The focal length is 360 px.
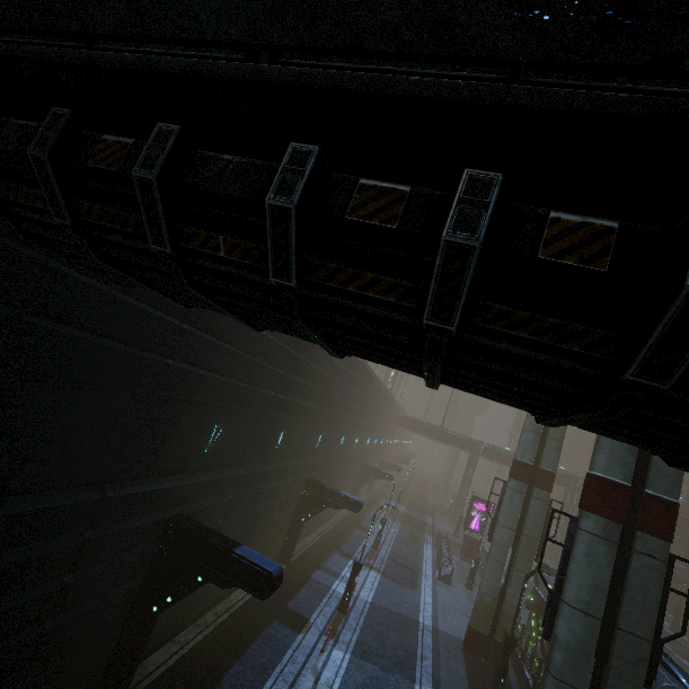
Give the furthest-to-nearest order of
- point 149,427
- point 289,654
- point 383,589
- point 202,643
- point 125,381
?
1. point 383,589
2. point 289,654
3. point 202,643
4. point 149,427
5. point 125,381

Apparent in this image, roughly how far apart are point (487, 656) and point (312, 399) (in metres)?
15.8

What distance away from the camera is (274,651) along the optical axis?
13.7 m

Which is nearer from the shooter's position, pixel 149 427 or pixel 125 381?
pixel 125 381

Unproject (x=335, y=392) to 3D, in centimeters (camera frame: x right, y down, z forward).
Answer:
(-55, 302, 2205)

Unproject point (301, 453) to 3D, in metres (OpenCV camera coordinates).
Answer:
(-2.39, 6.16, 20.15)

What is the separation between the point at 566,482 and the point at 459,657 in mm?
39347

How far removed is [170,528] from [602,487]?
12.4m

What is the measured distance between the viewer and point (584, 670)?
932cm

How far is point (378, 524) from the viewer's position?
36.0 m

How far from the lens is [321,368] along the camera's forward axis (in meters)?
19.0

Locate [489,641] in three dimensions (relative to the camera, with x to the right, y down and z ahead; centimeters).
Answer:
(745, 1524, 1820)

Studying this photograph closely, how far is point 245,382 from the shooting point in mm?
12462

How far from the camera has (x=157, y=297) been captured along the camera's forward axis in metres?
7.77

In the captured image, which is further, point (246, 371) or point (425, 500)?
point (425, 500)

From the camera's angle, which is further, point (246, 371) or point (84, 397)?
point (246, 371)

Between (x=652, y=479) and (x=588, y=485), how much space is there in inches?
63.6

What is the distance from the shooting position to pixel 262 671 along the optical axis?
41.2 feet

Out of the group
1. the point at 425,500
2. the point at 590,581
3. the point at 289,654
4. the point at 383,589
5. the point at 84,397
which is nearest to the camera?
the point at 84,397

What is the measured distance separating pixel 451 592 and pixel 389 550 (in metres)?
5.68

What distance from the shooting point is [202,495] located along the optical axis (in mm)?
11618

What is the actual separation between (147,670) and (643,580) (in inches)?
576

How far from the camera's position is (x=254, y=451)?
14.6 m
